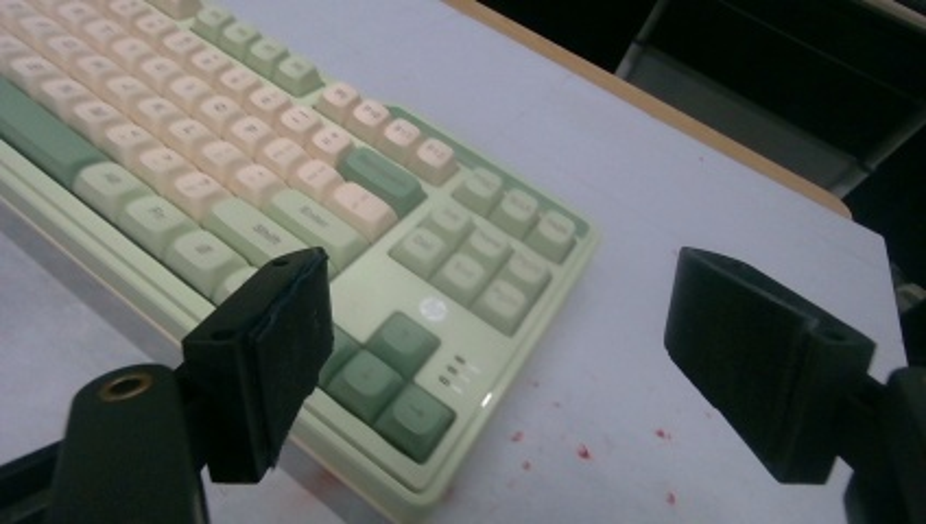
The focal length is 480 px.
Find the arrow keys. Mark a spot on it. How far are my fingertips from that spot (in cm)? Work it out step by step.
Where the fingertips would meet: pixel (499, 289), depth: about 11.2 cm
Arrow keys: pixel (383, 378), depth: about 14.8 cm
Ahead = object depth - fingertip depth = 14.8 - 11.2 = 3.6 cm
Right of the fingertips: about -3.3 cm
Down from the fingertips: about 3.0 cm
Straight-line distance = sqrt(ahead^2 + right^2 + down^2) = sqrt(3.6^2 + (-3.3)^2 + 3.0^2) = 5.7 cm
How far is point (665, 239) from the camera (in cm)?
29.4
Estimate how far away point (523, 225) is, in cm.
20.6
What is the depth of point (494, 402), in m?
0.160
